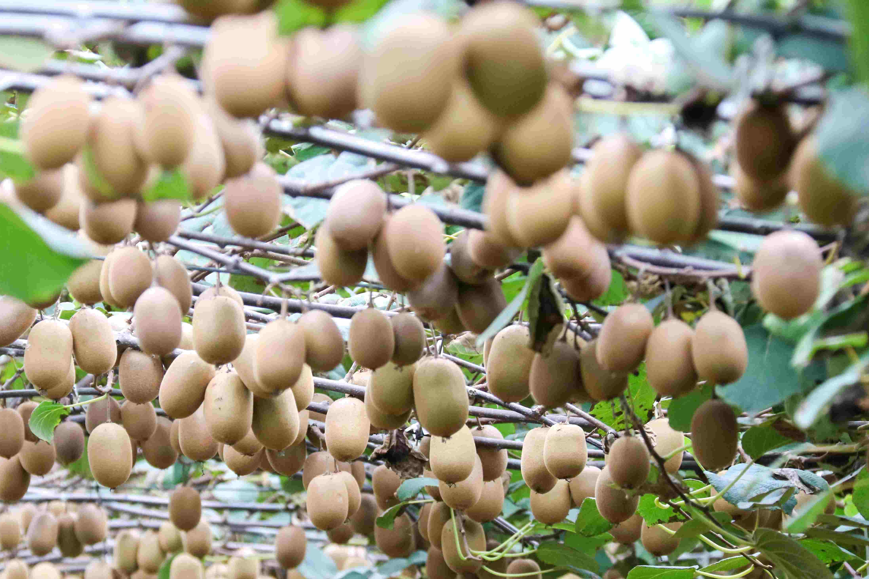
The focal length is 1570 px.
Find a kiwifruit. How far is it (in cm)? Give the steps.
Location: (410, 73)
Edge pixels: (390, 128), (431, 13)
Apparent size = √((431 − 390)² + (128 − 13)²) = 122 px
True size ≈ 6.3 cm
Depth = focal length × true size / apparent size = 1570 × 6.3 / 122 = 81.1 cm
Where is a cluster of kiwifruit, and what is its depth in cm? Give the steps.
Location: (785, 165)
Edge pixels: (737, 117), (846, 225)
Apparent size = √((846 − 737)² + (225 − 117)²) = 153 px
True size ≈ 8.5 cm
Depth = focal length × true size / apparent size = 1570 × 8.5 / 153 = 87.2 cm
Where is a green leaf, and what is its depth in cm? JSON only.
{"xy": [18, 249], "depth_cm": 93.1}
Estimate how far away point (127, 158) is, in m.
0.916
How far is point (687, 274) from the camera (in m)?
1.117
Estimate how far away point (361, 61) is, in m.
0.858
